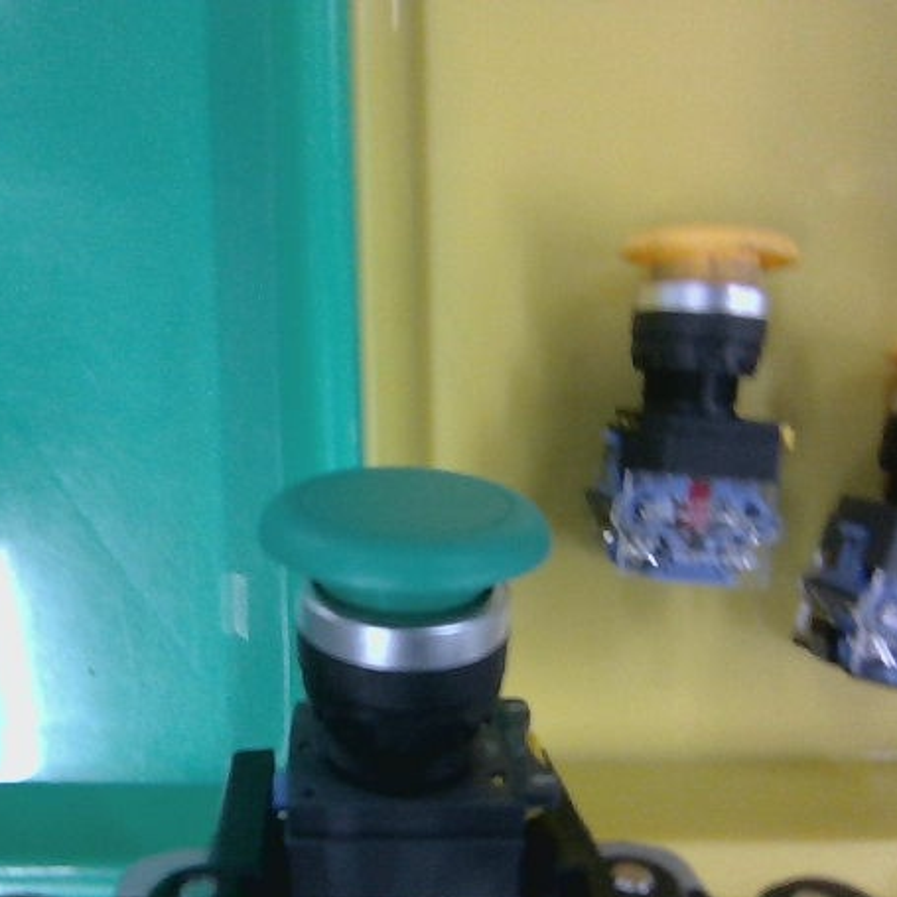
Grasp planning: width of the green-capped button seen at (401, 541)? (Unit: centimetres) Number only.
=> 3.7
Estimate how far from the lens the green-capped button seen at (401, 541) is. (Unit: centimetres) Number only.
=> 11.6
